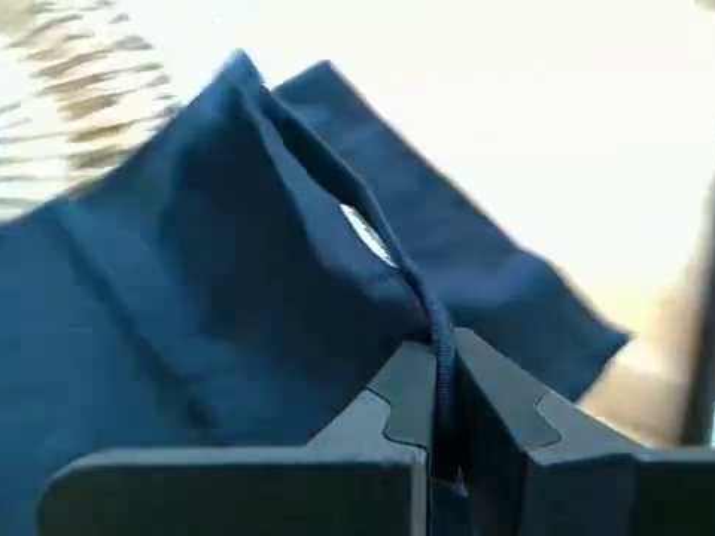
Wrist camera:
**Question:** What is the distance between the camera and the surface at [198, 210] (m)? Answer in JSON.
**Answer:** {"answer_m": 0.232}

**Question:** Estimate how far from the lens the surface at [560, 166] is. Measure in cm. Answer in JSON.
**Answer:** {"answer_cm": 25.6}

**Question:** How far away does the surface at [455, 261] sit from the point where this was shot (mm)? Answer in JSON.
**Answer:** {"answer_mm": 232}

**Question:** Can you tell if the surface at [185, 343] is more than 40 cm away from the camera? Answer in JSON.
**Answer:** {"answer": false}

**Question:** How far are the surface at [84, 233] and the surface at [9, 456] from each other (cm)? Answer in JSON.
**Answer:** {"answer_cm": 9.7}

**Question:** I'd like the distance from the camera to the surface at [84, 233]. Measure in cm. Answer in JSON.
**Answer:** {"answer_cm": 23.4}

